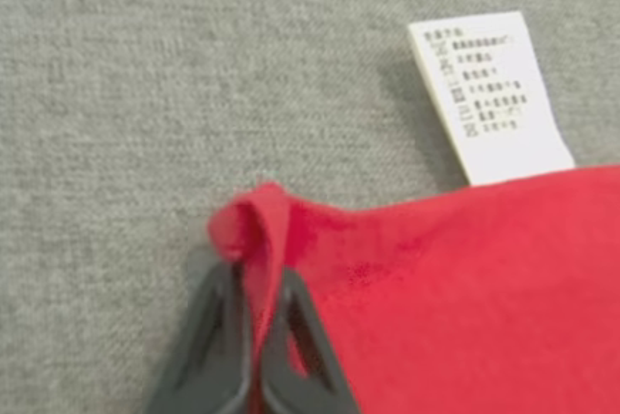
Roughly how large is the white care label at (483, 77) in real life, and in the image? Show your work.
Real size ≈ 3.1 cm
Edge pixels: (462, 17), (519, 176)
Size in pixels = √((519 - 462)² + (176 - 17)²) = 169 px
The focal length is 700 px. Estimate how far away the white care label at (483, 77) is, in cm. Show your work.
Depth = focal length × real size / size in pixels = 700 × 3.1 / 169 = 12.8 cm
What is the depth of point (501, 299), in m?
0.113
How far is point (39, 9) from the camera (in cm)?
10.9
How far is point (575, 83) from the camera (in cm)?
14.2
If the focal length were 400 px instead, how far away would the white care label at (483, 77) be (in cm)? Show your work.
Depth = focal length × real size / size in pixels = 400 × 3.1 / 169 = 7.3 cm
